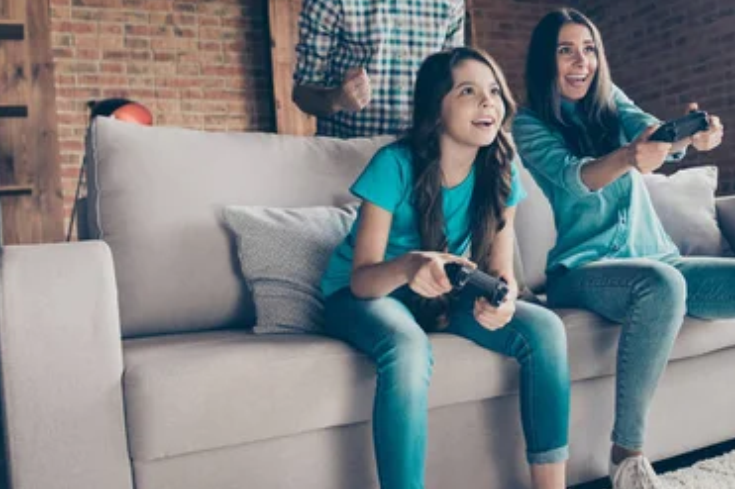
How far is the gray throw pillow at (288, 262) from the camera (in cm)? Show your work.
Edges: (219, 215), (355, 215)
Physical size ~ 29.1 cm
Size in the image = 355 - 219 = 136 px
Focal length ~ 820 px
Depth = focal length * physical size / size in the image = 820 * 29.1 / 136 = 175.5 cm
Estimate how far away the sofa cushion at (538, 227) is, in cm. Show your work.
Edges: (529, 172), (529, 290)
Physical size ~ 32.7 cm
Size in the image = 290 - 172 = 118 px
Depth = focal length * physical size / size in the image = 820 * 32.7 / 118 = 227.2 cm
